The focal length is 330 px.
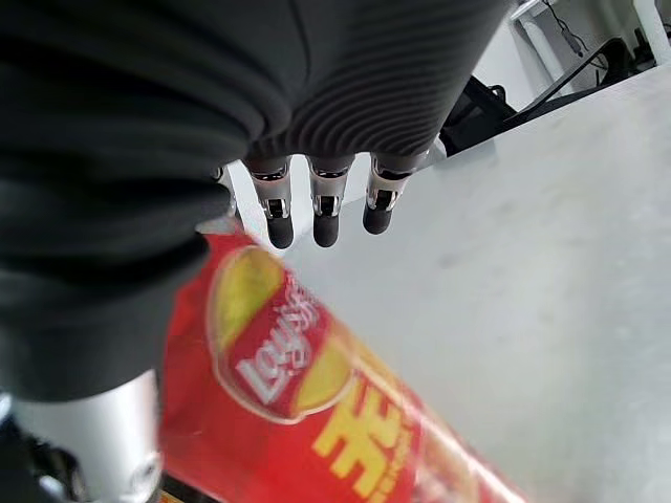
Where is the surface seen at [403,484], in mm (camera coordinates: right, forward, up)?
(31, 122, -80)

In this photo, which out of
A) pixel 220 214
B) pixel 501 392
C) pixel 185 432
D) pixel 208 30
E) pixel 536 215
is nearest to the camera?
pixel 208 30

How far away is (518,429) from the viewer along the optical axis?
225 millimetres

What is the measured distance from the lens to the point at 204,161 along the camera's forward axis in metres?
0.060

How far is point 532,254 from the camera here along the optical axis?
32.7 cm

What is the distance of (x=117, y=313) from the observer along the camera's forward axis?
5.3 centimetres

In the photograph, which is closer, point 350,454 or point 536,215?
point 350,454

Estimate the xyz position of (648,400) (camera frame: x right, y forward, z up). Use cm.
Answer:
(18.7, 18.6, -7.6)

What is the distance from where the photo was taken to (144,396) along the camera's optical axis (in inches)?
2.62

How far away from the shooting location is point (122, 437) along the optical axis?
6.4 cm

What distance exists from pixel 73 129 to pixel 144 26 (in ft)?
0.053

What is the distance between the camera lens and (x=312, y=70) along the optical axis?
0.201ft

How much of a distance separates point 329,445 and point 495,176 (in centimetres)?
48.0

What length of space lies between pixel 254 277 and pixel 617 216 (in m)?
0.330

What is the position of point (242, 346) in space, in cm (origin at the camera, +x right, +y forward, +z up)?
(-2.7, 11.6, -2.8)

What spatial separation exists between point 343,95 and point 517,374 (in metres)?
0.262

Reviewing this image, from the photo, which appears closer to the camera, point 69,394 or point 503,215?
point 69,394

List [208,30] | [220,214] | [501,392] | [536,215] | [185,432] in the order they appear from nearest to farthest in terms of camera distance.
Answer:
[208,30], [220,214], [185,432], [501,392], [536,215]

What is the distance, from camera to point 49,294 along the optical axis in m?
0.048

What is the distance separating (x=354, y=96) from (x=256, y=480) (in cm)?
11.2

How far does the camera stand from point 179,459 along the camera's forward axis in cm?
10.1

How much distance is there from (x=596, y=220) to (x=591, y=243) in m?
0.030

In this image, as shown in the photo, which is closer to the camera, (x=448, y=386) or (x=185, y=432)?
(x=185, y=432)
